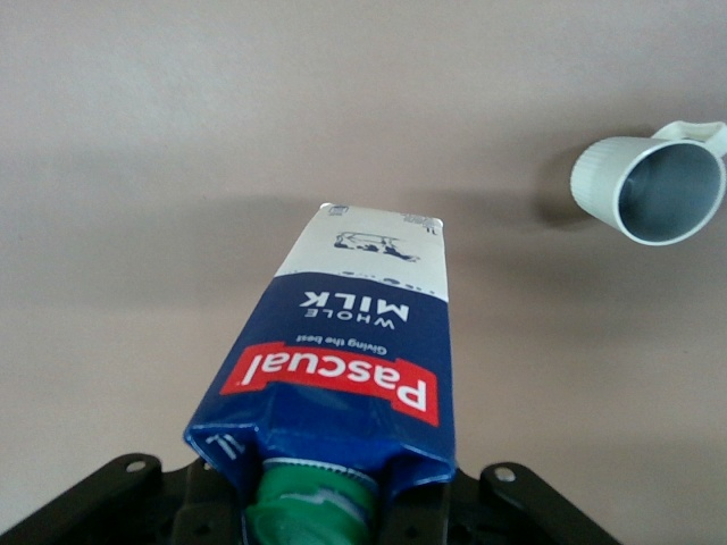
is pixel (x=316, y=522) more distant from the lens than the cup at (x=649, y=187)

nope

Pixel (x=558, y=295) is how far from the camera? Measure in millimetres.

about 469 mm

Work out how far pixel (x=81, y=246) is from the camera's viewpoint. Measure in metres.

about 0.47 m

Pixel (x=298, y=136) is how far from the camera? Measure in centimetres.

about 42 cm

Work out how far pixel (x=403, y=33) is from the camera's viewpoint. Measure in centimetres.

about 39 cm

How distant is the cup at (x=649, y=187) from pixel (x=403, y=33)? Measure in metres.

about 0.27 m

